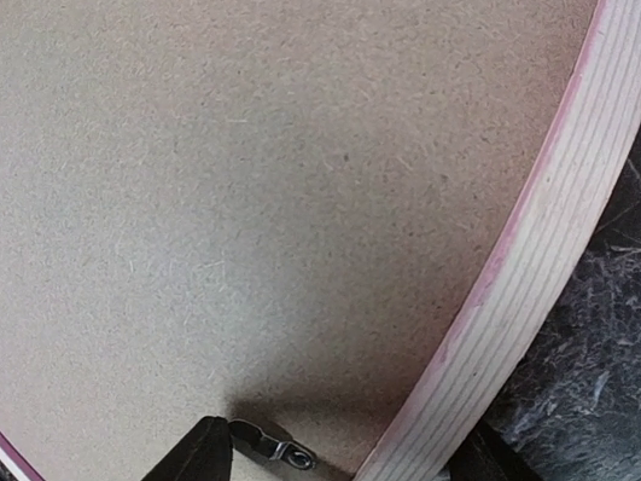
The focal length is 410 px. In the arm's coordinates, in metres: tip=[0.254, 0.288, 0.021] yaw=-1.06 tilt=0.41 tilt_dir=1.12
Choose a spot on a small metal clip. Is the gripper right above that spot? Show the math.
Small metal clip: pixel (281, 447)
Going straight down, the gripper lands at: (340, 437)
Gap right in the image: about -0.014 m
Gap up in the image: about -0.003 m
Image right, in the arm's axes = (cos(yaw), sin(yaw)) = (cos(-1.06), sin(-1.06)) = (0.489, -0.872)
Image up, in the arm's axes = (-sin(yaw), cos(yaw)) = (0.872, 0.489)
Move = gap right * image right + gap up * image up = -0.014 * (0.489, -0.872) + (-0.003) * (0.872, 0.489) = (-0.009, 0.011) m
Target = tip + move = (0.254, 0.288) + (-0.009, 0.011) = (0.245, 0.299) m
Length of the move = sqrt((-0.009)^2 + 0.011^2) = 0.014 m
Lined up (within 0.02 m)? 0.014 < 0.02, so yes
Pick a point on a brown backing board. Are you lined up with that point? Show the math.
Brown backing board: pixel (249, 154)
Going straight down, the gripper lands at: (340, 437)
Gap right in the image: about -0.019 m
Gap up in the image: about 0.069 m
Image right, in the arm's axes = (cos(yaw), sin(yaw)) = (cos(-1.06), sin(-1.06)) = (0.489, -0.872)
Image up, in the arm's axes = (-sin(yaw), cos(yaw)) = (0.872, 0.489)
Move = gap right * image right + gap up * image up = -0.019 * (0.489, -0.872) + 0.069 * (0.872, 0.489) = (0.051, 0.050) m
Target = tip + move = (0.254, 0.288) + (0.051, 0.050) = (0.305, 0.338) m
Length of the move = sqrt(0.051^2 + 0.050^2) = 0.071 m
Lined up (within 0.02 m)? 0.071 >= 0.02, so no
